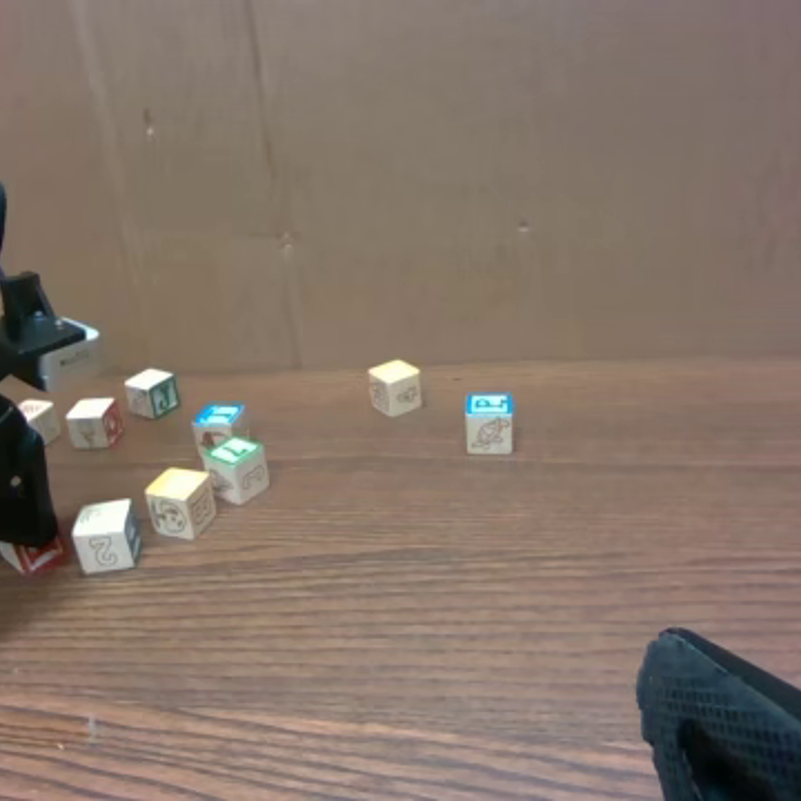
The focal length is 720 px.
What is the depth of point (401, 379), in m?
0.539
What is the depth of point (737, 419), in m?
0.483
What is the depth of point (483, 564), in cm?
38.6
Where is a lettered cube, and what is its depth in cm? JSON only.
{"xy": [394, 377], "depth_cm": 54.0}
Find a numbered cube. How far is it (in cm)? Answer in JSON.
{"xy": [107, 530], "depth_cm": 41.0}
